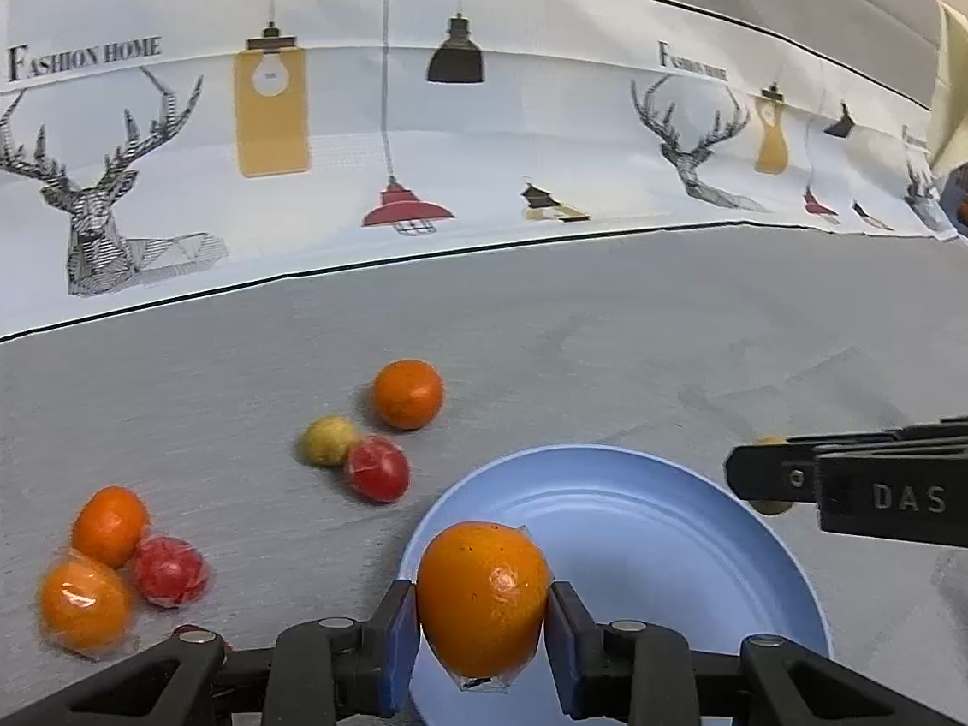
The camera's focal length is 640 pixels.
- Looking at this photo's reflection in a mirror, which side of the picture is the blue plate at pixel (649, 541) on, right or left?
- left
- Is the right half of the image free of the yellow fruit at pixel (325, 444)?
- yes
- After turning this image 90 degrees to the right, is the grey cloth at pixel (673, 343) in the top or bottom half?
- bottom
